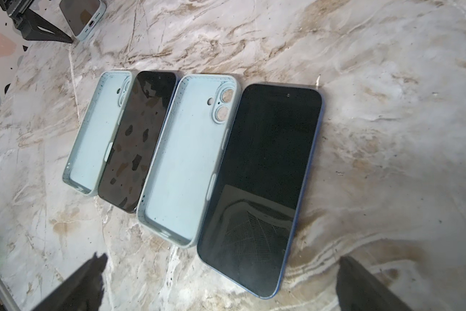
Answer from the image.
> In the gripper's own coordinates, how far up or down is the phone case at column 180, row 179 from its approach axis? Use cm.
down by 5.7 cm
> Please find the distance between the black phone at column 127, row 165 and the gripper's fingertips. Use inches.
about 8.0 in
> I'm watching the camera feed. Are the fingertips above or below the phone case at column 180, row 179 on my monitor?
below
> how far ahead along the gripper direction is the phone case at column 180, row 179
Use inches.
about 5.1 in
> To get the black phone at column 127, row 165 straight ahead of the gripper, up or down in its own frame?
down
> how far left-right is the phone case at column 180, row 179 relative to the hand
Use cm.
left by 3.6 cm
